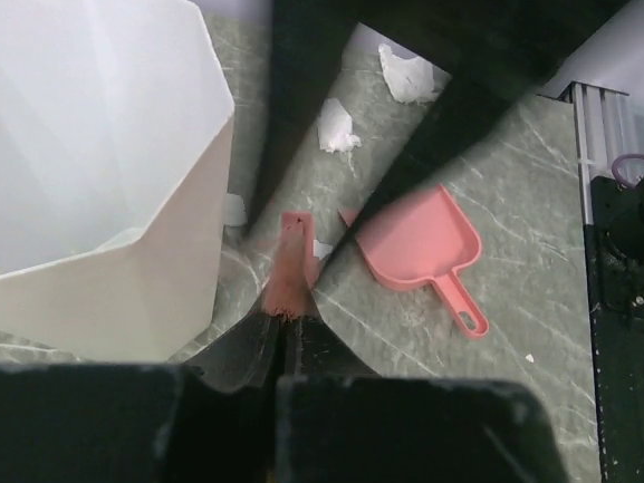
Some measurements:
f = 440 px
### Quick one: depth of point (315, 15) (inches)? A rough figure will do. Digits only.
3

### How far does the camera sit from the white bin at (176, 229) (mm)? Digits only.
222

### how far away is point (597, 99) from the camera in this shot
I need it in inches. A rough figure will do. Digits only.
27

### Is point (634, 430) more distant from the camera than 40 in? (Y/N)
N.

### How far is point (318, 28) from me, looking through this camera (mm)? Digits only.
88

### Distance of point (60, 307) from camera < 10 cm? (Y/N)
N.

